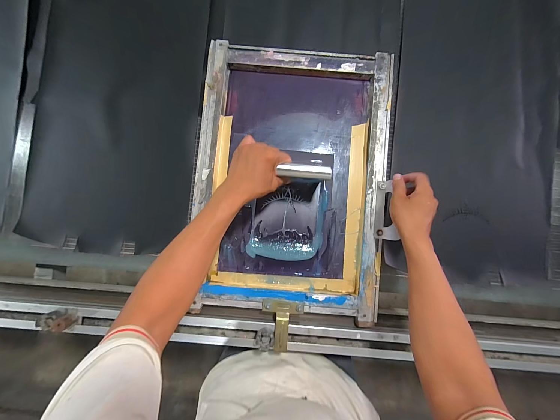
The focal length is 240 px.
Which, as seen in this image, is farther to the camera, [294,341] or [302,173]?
[294,341]

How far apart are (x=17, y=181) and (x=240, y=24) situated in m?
0.60

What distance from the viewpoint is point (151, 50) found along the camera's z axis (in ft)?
1.80

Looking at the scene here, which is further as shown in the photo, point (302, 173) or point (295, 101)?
point (295, 101)

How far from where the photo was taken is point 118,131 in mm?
526

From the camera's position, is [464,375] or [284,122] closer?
[464,375]

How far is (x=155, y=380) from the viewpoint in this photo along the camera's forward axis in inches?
9.42

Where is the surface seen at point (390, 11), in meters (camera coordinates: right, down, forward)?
(0.249, -0.446, 0.531)

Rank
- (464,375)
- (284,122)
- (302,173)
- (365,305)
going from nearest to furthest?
1. (464,375)
2. (302,173)
3. (365,305)
4. (284,122)

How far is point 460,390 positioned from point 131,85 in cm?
78.4

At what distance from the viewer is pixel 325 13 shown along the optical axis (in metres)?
0.53

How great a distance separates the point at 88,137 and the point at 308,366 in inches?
26.56

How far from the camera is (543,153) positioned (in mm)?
526

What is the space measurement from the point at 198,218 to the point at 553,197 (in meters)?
0.75

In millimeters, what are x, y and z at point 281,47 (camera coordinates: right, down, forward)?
(3, -359, 523)

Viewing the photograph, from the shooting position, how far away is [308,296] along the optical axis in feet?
1.59

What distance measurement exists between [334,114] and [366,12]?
23.9 centimetres

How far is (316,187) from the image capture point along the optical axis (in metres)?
0.52

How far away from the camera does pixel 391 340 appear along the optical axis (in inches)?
18.68

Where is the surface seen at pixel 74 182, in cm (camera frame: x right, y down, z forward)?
(-44.6, -6.0, 51.4)

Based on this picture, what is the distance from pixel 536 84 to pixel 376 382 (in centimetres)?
139.7

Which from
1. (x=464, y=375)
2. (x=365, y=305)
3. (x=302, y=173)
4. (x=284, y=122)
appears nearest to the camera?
(x=464, y=375)

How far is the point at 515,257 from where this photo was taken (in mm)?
513
